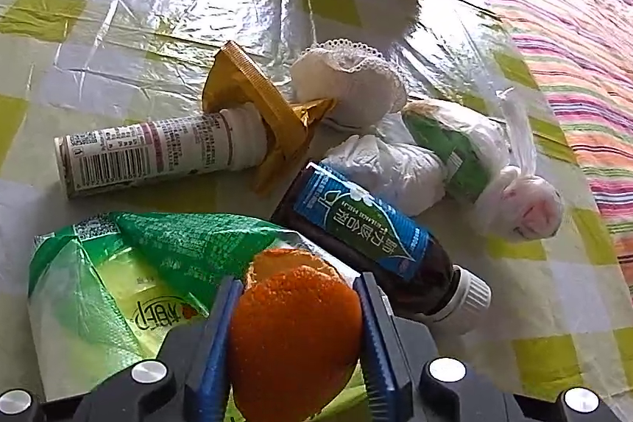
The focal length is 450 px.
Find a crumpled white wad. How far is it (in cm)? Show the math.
Position in the image: (357, 73)
Edge pixels: (303, 52), (391, 114)
Size in pixels = sqrt((391 - 303)**2 + (114 - 52)**2) = 108 px
Real size ~ 6.5 cm
Distance = focal length * real size / size in pixels = 450 * 6.5 / 108 = 27.1 cm
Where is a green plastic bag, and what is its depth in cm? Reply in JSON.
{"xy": [106, 298], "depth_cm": 14.2}
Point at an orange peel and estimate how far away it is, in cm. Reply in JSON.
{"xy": [293, 342], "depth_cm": 9.2}
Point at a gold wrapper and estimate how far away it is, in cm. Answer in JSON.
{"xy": [253, 107], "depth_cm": 22.6}
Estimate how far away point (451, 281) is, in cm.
20.1
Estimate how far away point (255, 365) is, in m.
0.091
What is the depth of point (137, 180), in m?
0.199
